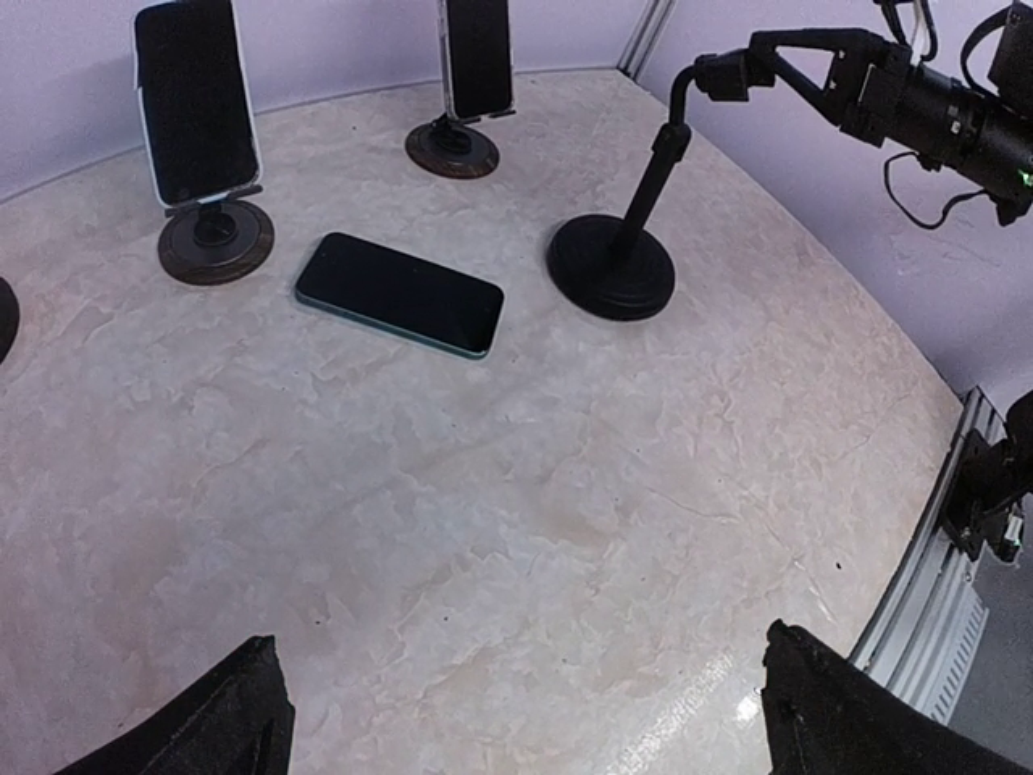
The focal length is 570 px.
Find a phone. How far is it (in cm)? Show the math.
Pixel: (378, 286)
Edge pixels: (308, 263), (496, 326)
Size in the image = sqrt((496 - 308)^2 + (326 - 263)^2) = 198 px
Actual size ≈ 14.6 cm
Depth = focal length * actual size / size in the image = 570 * 14.6 / 198 = 42.0 cm
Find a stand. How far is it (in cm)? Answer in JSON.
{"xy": [454, 152], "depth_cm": 51.6}
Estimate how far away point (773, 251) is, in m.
0.614
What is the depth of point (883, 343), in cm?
58.8
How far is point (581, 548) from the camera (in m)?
0.341
